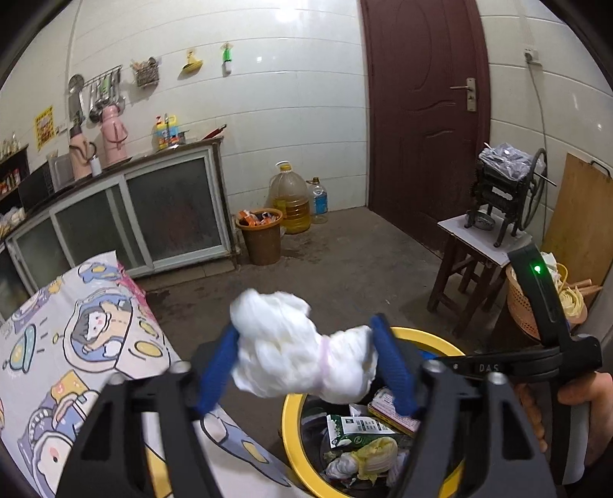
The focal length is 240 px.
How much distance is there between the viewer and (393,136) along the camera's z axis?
4.704 ft

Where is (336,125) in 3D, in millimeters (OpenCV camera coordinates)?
(235, -1052, 1614)

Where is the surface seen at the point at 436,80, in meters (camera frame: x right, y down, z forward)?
(0.726, -1.013, 0.876)

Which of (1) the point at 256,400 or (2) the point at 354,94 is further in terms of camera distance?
(2) the point at 354,94

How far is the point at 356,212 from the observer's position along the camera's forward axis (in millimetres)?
1964

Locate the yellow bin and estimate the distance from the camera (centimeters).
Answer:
(421, 335), 31.4 centimeters

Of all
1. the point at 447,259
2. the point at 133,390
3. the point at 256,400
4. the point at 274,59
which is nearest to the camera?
the point at 133,390

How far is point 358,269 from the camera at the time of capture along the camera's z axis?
129.4 centimetres

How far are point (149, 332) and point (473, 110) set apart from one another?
1.463 metres

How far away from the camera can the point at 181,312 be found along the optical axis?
1.052m

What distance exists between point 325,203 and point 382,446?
5.449 feet

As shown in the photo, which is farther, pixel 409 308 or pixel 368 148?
pixel 368 148

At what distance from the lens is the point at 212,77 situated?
1138mm

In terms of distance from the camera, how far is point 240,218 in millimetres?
1273

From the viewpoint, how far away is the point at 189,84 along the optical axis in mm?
1104

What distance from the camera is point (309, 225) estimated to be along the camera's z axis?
5.701 feet

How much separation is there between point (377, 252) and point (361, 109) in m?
1.185

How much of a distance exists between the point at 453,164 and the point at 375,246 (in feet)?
2.369
